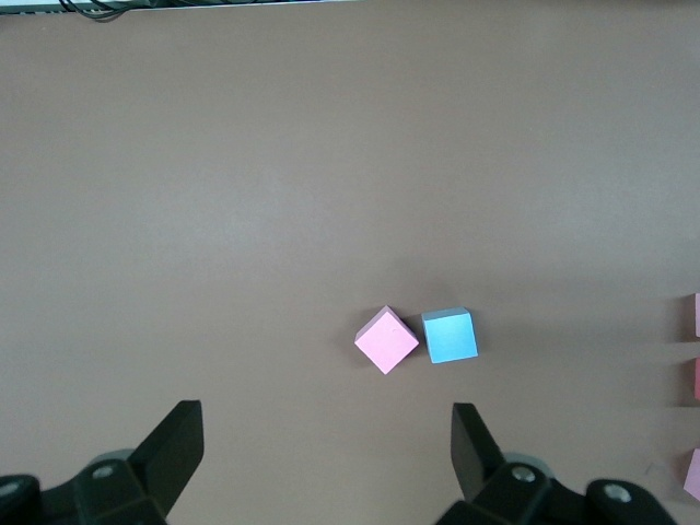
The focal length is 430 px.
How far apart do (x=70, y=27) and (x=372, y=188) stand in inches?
20.15

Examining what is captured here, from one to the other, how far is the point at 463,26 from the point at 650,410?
61.7 cm

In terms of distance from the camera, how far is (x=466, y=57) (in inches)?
23.64

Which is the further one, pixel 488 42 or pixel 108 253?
pixel 108 253

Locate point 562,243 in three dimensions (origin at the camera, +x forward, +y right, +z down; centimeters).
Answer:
(60.6, 30.0, -3.4)

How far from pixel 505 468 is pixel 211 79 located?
65.7 centimetres

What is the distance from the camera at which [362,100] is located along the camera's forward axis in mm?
611

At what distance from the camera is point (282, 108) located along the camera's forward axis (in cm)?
61.7

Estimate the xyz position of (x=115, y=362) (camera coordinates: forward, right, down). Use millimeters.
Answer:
(650, -368, 148)

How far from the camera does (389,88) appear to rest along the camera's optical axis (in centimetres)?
60.8

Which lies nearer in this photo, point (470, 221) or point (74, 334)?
point (470, 221)

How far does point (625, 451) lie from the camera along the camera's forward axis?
616mm

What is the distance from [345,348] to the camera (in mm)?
630

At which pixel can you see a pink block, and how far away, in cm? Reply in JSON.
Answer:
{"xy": [386, 339], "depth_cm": 56.6}

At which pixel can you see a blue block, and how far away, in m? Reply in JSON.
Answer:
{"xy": [450, 335], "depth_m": 0.562}

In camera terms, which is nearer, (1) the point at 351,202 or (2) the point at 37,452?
(1) the point at 351,202

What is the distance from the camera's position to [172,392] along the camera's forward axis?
0.648 meters

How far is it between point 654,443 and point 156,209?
812 millimetres

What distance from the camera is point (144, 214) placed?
0.636m
